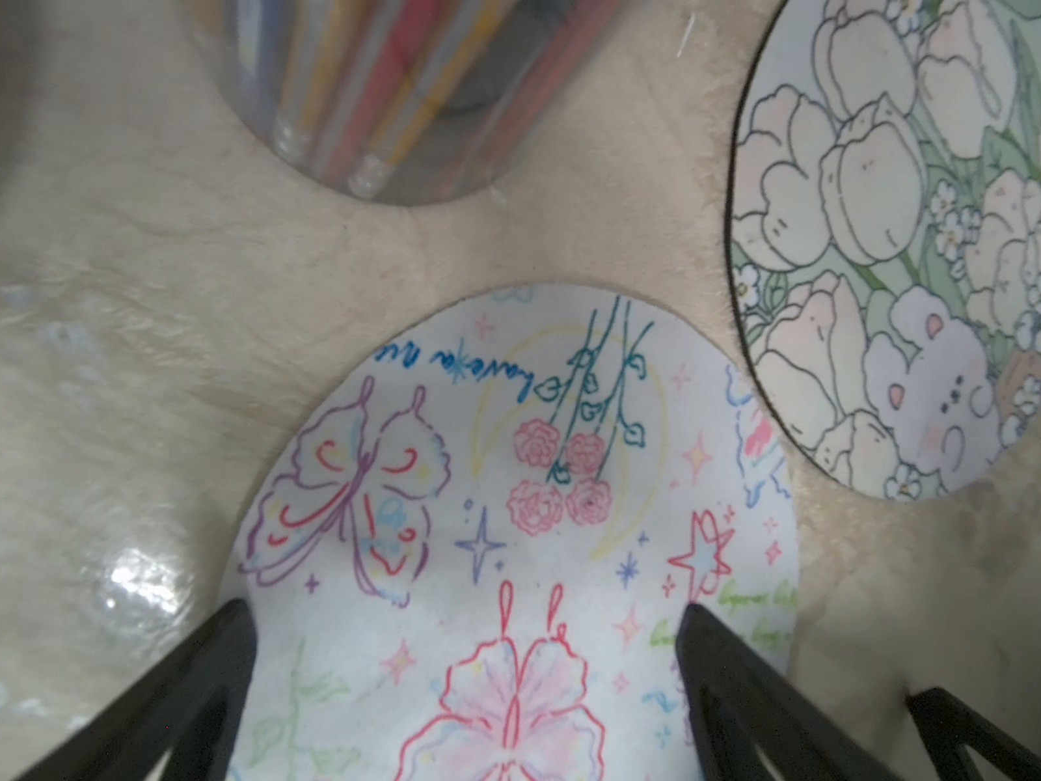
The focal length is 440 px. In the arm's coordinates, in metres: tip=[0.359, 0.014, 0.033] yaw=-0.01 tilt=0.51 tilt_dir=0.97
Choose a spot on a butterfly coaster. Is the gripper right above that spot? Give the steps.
Butterfly coaster: pixel (514, 528)
Spot straight below the gripper: (461, 594)
Error right in the image ≈ 0.014 m
Error up in the image ≈ 0.014 m
Image right, in the arm's axes = (cos(yaw), sin(yaw)) = (cos(-0.01), sin(-0.01)) = (1.000, -0.010)
Image up, in the arm's axes = (-sin(yaw), cos(yaw)) = (0.010, 1.000)
Move = error right × image right + error up × image up = 0.014 × (1.000, -0.010) + 0.014 × (0.010, 1.000) = (0.014, 0.014) m
New position = tip + move = (0.359, 0.014) + (0.014, 0.014) = (0.373, 0.028) m
Distance to move = √(0.014² + 0.014²) = 0.01980 m
Lined up (within 0.02 m)? 0.01980 < 0.02, so yes
